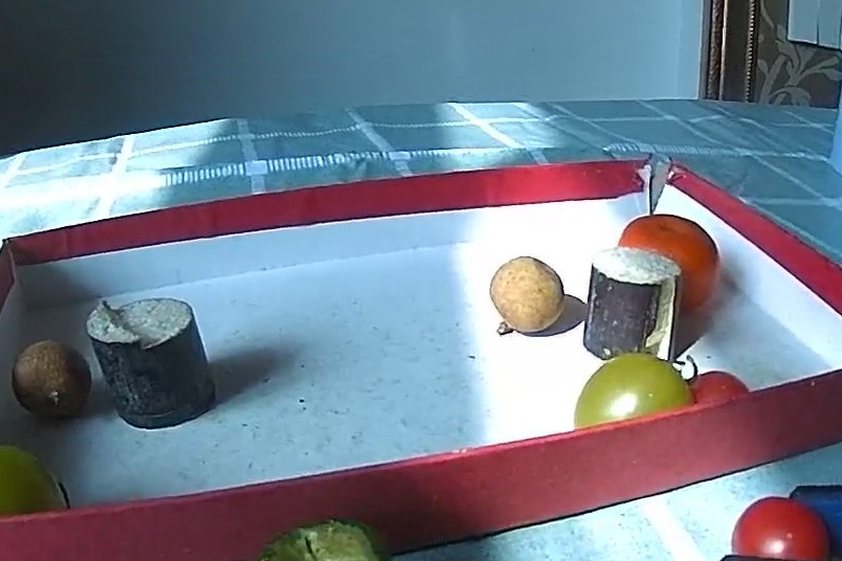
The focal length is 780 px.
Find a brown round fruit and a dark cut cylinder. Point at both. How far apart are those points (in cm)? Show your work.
Brown round fruit: pixel (49, 376), depth ≈ 23.9 cm
Dark cut cylinder: pixel (148, 348), depth ≈ 23.0 cm
Offset across the image ≈ 3.6 cm
Depth offset = 23.9 − 23.0 = 0.9 cm
Straight-line distance = √(offset across the image² + depth offset²) = √(3.6² + 0.9²) = 3.7 cm
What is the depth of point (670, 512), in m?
0.20
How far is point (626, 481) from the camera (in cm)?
19.9
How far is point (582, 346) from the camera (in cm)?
27.7
